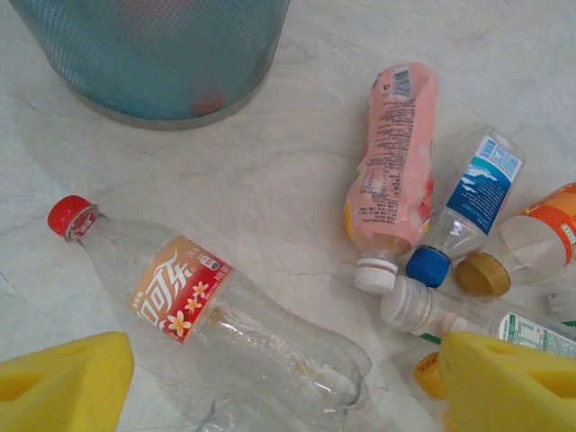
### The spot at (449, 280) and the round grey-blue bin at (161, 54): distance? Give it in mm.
It's about 300 millimeters.

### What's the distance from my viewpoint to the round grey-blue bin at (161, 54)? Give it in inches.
Maybe 9.4 inches.

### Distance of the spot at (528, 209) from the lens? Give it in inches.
Its depth is about 12.5 inches.

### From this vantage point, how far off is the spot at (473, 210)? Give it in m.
I'd say 0.284 meters.

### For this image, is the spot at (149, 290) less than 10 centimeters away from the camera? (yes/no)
No.

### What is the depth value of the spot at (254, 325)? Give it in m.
About 0.231 meters from the camera.

